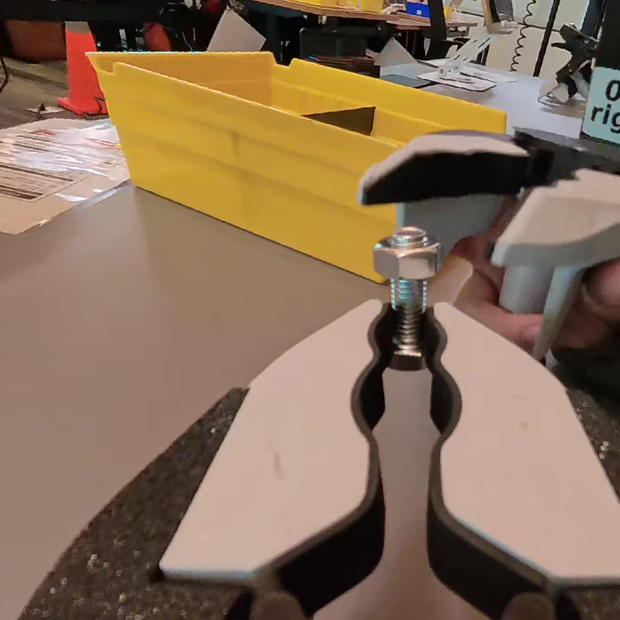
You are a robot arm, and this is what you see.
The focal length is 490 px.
Query: From where this photo was taken, how far away is point (371, 189) (cm)? Round it. Just the number.
Result: 14
Query: How much is the distance from point (346, 569) to point (22, 51) (cm)? Round it. Just the number.
Result: 520
Query: Can you tell me whether point (148, 322) or point (22, 51) is closer to the camera?
Result: point (148, 322)
Query: Check if point (162, 366) is closer to camera than point (342, 304).
Result: Yes.
Query: What's the z-distance of point (346, 569) from the camera (cm)? Round it. Just the number.
Result: 7
